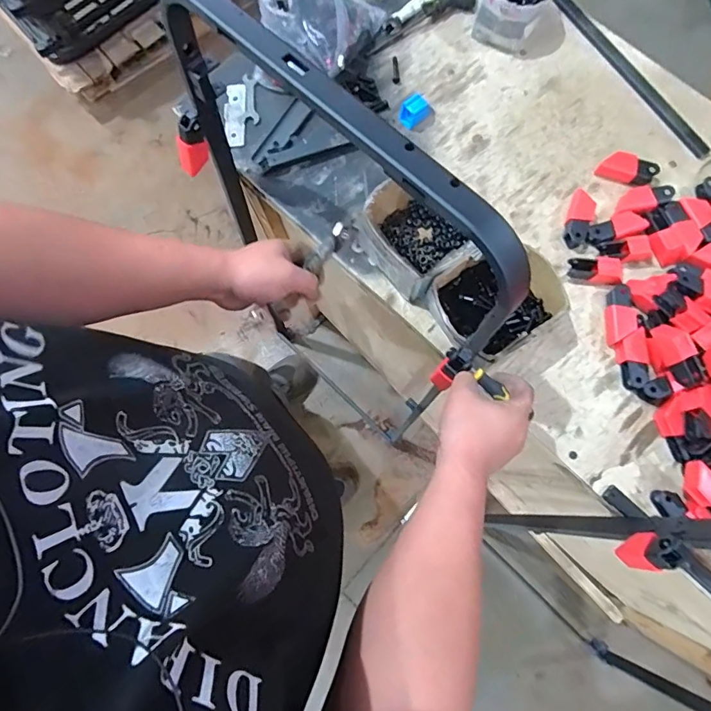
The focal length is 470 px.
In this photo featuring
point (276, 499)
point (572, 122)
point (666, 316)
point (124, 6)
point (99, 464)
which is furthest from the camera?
point (124, 6)

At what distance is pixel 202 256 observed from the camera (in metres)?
0.458

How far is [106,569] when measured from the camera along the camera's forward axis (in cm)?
22.0

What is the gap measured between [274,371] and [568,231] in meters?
0.905

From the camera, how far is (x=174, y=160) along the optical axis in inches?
65.53

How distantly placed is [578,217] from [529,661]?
1304 mm

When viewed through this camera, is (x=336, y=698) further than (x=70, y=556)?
Yes

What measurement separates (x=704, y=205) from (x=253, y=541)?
81.2 cm

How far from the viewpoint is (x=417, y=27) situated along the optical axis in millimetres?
825

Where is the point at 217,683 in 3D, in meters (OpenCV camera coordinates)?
(-0.063, 0.148, 0.211)

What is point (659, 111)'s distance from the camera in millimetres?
790

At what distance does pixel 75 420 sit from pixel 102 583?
0.258 feet

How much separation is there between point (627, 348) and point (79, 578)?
2.280 feet

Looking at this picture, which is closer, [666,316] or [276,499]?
[276,499]

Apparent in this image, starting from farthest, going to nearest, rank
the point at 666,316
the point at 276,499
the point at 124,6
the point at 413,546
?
the point at 124,6 > the point at 666,316 > the point at 413,546 > the point at 276,499

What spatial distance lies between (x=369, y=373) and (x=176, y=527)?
1.207m

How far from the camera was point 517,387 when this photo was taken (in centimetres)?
51.7

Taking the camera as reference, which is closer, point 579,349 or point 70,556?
point 70,556

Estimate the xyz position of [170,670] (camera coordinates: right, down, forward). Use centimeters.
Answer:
(-7.9, 13.5, 19.9)

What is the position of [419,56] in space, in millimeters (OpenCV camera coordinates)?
(111, -520, 810)

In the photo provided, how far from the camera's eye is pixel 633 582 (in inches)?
40.98

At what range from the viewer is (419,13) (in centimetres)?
82.3

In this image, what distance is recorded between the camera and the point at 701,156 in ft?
2.532
